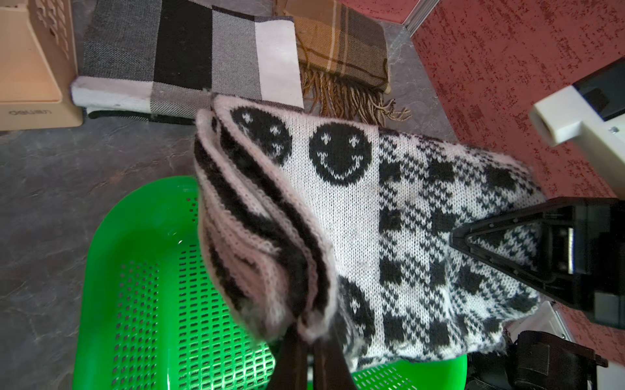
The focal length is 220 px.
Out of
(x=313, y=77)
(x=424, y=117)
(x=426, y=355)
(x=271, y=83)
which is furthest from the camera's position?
(x=424, y=117)

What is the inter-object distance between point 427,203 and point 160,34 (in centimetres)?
43.3

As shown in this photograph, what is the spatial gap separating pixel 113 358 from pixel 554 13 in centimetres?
83.9

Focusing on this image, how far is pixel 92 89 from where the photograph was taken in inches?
10.37

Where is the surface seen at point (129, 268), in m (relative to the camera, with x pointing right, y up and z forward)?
(-0.163, -0.064, 0.196)

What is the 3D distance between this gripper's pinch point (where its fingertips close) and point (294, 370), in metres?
0.035

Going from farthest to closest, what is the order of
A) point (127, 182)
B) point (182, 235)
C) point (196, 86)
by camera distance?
point (196, 86) → point (127, 182) → point (182, 235)

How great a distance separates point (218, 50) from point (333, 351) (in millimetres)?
431

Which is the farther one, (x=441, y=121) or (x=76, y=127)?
(x=441, y=121)

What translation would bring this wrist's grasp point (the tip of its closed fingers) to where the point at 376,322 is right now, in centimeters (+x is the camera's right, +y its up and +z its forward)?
(5.4, -5.0, 8.7)

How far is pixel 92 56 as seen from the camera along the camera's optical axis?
28.9 cm

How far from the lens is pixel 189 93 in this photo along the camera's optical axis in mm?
320

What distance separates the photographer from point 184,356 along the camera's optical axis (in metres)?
0.238

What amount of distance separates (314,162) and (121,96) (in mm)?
269

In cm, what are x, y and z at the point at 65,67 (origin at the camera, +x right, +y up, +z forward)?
(-29.4, 14.2, 26.1)

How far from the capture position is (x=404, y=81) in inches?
22.58

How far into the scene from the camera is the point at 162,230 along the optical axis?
23.4 cm

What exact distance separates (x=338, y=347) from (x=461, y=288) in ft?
0.620

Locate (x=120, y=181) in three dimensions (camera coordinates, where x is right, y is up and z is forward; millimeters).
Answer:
(-242, 14, 277)

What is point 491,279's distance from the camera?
0.191 metres

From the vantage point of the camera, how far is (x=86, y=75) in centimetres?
27.9

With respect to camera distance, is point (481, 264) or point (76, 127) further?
point (76, 127)

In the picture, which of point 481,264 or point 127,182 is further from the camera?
point 127,182

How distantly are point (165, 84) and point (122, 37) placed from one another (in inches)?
3.52

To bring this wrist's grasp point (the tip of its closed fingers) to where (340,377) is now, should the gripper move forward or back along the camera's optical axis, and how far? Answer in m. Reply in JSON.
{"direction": "back", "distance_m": 0.036}

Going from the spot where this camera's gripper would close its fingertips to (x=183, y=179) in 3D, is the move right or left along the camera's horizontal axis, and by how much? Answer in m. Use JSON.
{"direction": "left", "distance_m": 0.125}

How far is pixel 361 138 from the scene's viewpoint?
22.2cm
